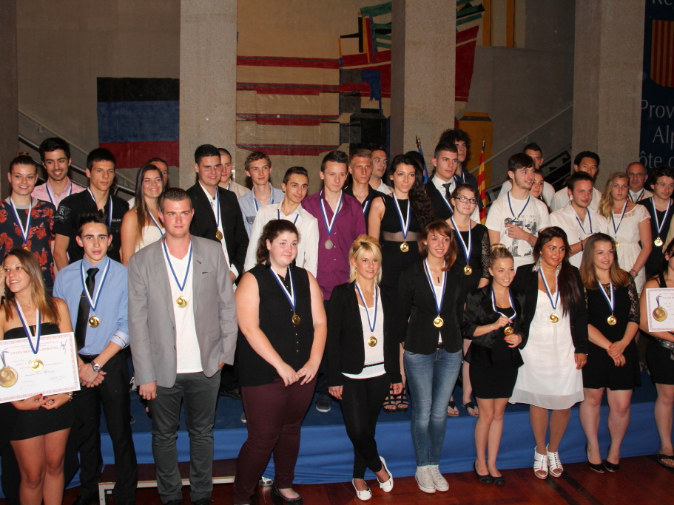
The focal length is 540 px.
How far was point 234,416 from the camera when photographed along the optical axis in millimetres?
3937

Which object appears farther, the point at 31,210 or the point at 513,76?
the point at 513,76

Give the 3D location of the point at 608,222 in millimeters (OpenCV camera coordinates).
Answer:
(2341, -261, 4664)

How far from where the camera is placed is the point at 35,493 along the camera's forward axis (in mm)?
2912

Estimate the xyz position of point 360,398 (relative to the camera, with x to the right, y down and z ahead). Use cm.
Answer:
(15, 91, 337)

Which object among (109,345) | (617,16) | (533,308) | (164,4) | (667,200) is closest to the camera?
(109,345)

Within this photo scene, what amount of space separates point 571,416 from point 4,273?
3.87m

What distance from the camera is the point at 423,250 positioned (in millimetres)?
3615

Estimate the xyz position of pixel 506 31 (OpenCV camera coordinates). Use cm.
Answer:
(302, -394, 963)

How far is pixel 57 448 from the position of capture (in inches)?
115

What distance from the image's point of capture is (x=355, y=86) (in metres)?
9.26

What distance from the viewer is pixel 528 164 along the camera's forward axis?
13.7 ft

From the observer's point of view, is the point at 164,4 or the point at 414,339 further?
the point at 164,4

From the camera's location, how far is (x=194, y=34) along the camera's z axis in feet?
19.5

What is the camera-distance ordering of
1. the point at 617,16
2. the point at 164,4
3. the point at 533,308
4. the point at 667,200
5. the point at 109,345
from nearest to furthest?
the point at 109,345 < the point at 533,308 < the point at 667,200 < the point at 617,16 < the point at 164,4

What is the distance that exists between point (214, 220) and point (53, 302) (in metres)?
1.39

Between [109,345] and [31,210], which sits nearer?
[109,345]

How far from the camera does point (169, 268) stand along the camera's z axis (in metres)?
3.05

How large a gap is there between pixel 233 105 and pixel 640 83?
206 inches

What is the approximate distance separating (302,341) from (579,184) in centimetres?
274

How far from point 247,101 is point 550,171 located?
18.5 ft

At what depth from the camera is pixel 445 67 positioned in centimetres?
650

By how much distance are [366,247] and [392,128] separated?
392 cm
